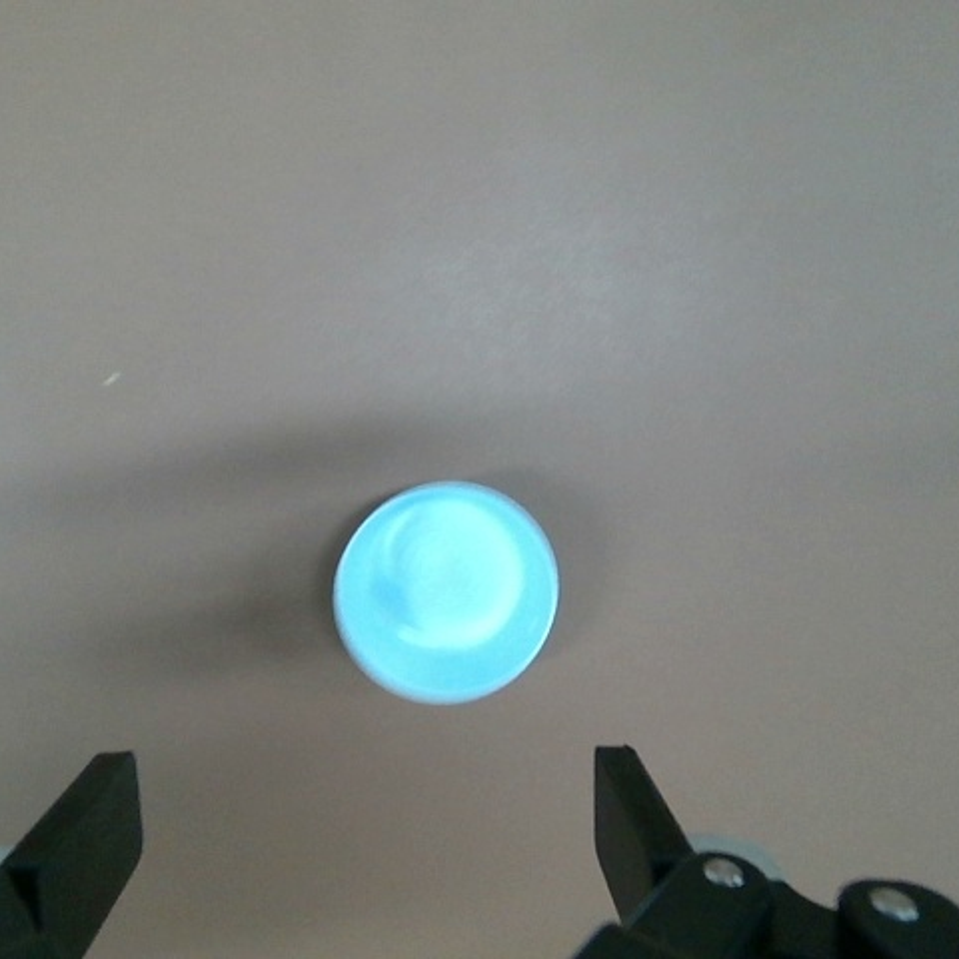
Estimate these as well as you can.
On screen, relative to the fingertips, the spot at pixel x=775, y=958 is lower.
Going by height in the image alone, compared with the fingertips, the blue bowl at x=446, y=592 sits higher.
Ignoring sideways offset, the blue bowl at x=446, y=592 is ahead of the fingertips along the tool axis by 29.7 centimetres.
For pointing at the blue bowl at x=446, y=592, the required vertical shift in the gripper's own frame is down.
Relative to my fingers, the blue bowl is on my right.
